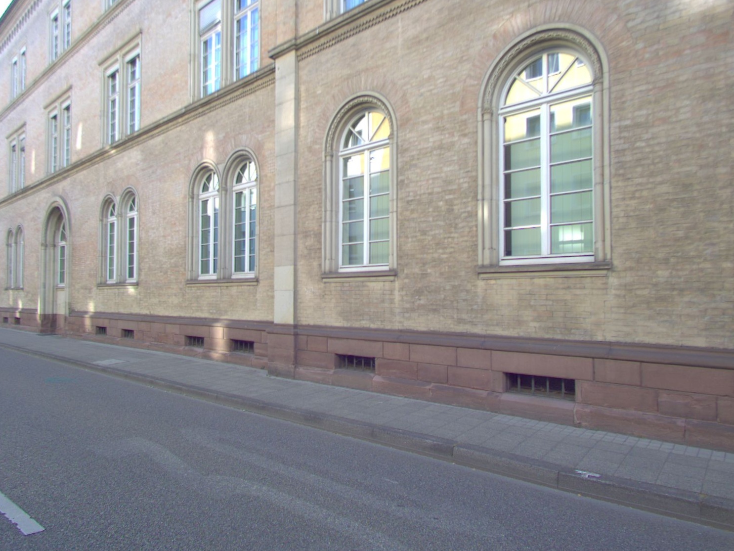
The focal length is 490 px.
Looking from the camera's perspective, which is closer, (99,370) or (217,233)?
(99,370)

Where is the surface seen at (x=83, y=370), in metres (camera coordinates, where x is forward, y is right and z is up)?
(10.42, -6.31, -2.05)

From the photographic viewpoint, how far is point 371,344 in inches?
301

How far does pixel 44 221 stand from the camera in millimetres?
18136

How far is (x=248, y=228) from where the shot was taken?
10.6 meters

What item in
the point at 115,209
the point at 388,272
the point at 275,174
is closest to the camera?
the point at 388,272

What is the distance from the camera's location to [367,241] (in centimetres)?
810

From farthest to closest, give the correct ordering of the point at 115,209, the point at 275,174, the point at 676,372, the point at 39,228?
the point at 39,228
the point at 115,209
the point at 275,174
the point at 676,372

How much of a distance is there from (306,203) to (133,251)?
784 centimetres

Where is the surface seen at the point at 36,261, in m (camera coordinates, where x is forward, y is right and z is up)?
(18.91, -13.42, 0.54)

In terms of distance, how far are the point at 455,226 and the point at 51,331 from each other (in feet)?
59.0

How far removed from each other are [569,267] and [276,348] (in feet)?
16.7

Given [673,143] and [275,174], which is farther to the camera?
[275,174]

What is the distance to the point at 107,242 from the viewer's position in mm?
15100

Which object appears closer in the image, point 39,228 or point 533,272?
point 533,272

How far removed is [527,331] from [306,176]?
4.58 metres

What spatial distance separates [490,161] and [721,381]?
3389mm

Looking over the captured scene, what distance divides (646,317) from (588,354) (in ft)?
2.24

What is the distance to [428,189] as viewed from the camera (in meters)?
7.15

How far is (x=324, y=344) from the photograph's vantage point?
8.20 metres

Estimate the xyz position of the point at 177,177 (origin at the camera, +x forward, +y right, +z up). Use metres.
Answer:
(12.04, -4.77, 2.39)

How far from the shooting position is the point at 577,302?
589 cm

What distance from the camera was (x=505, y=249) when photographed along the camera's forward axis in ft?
21.9
